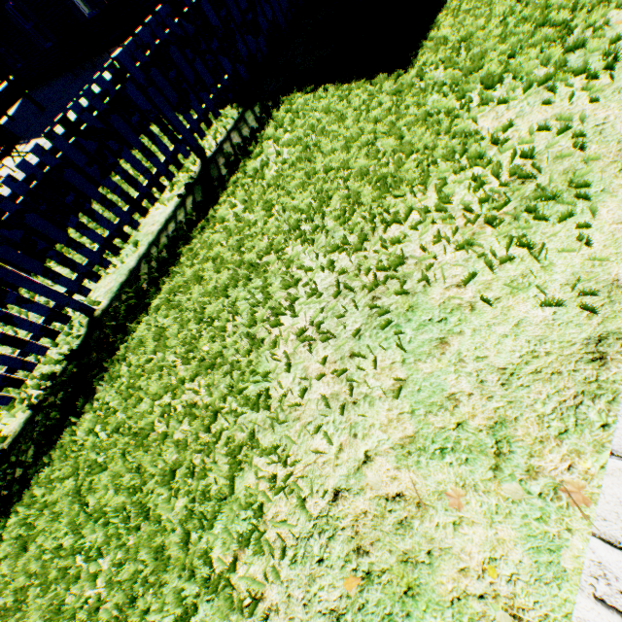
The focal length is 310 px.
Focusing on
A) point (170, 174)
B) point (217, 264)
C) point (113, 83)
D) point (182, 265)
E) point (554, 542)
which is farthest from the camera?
point (113, 83)

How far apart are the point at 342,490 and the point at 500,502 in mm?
802

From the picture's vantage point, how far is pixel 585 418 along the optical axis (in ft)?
4.93

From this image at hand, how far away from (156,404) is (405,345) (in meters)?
2.14

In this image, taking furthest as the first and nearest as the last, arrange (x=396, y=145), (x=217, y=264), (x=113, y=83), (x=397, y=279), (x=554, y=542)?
(x=113, y=83) > (x=217, y=264) > (x=396, y=145) > (x=397, y=279) > (x=554, y=542)

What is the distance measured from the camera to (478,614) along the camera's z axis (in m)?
1.37

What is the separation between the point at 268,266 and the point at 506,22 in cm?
322

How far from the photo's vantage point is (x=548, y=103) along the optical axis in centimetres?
238

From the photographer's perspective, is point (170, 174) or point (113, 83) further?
point (113, 83)

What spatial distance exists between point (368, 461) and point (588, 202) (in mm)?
2096

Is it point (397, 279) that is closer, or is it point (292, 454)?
point (292, 454)

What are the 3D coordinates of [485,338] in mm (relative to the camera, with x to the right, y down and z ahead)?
(1038, 165, 1850)

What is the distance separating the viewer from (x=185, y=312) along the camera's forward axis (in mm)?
3082

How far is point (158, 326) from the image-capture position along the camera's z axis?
128 inches

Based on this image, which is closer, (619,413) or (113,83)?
(619,413)

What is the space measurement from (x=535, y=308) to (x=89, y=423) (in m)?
3.75

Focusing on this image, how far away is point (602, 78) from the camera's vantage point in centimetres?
230

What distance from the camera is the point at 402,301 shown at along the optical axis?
7.16 feet

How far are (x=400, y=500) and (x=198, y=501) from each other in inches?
52.1

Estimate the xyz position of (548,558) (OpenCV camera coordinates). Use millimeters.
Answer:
(1033, 1075, 1352)

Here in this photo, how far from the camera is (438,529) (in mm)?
1553

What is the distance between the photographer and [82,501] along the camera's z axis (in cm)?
257

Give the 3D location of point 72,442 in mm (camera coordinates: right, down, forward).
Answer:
(-2233, 1232, 2910)
